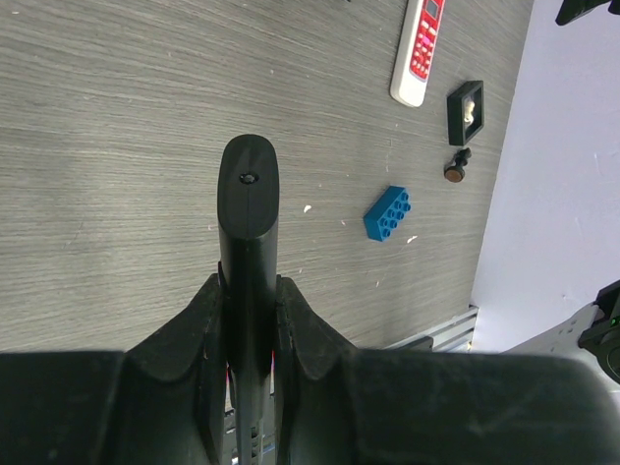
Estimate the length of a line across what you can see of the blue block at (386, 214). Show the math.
Physical size ≈ 7.0 cm
Opposite edges: (368, 236), (406, 191)
Apparent size = √((406 − 368)² + (236 − 191)²) = 59 px
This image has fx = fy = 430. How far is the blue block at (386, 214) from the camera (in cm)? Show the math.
Distance from the camera = focal length × physical size ÷ apparent size = 430 × 7.0 ÷ 59 = 51.0 cm
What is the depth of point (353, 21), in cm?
40.1
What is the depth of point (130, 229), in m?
0.288
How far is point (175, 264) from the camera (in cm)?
31.9
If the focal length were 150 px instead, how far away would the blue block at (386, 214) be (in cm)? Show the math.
Distance from the camera = focal length × physical size ÷ apparent size = 150 × 7.0 ÷ 59 = 17.8 cm
